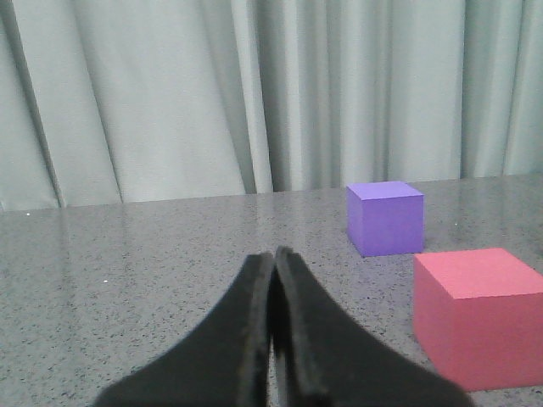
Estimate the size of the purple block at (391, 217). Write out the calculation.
Real size ≈ 7.7 cm
Opposite edges: (348, 219), (422, 217)
Size in the image = √((422 - 348)² + (219 - 217)²) = 74 px
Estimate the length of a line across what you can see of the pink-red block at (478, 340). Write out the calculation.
Real size ≈ 8.3 cm
Opposite edges: (478, 250), (478, 389)
Size in the image = 389 - 250 = 139 px
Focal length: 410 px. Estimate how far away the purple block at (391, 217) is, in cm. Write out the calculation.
Depth = focal length × real size / size in the image = 410 × 7.7 / 74 = 42.7 cm
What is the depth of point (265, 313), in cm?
8.8
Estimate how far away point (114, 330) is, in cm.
31.8
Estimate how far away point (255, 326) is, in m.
0.078
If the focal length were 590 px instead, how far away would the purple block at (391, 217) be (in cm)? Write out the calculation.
Depth = focal length × real size / size in the image = 590 × 7.7 / 74 = 61.4 cm
